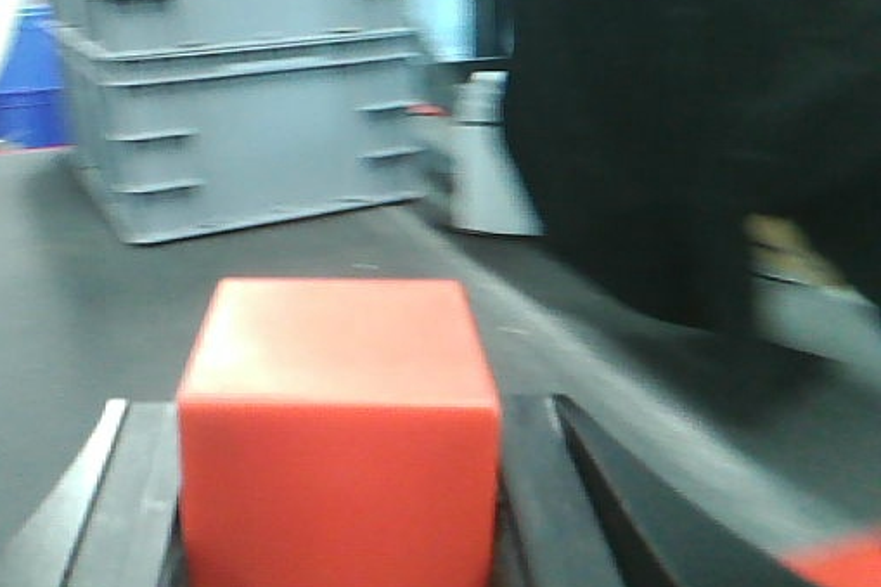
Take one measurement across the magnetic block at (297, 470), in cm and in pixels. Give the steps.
Physical size ≈ 3.2 cm
Edges: (180, 470), (499, 470)
Size in pixels = 499 - 180 = 319 px
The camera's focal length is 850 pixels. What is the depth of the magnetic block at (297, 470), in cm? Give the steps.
Depth = focal length × physical size / size in pixels = 850 × 3.2 / 319 = 8.5 cm
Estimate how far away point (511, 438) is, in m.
0.095
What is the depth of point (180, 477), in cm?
8.8
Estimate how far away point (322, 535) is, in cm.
8.9
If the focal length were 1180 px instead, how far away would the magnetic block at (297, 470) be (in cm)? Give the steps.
Depth = focal length × physical size / size in pixels = 1180 × 3.2 / 319 = 11.8 cm
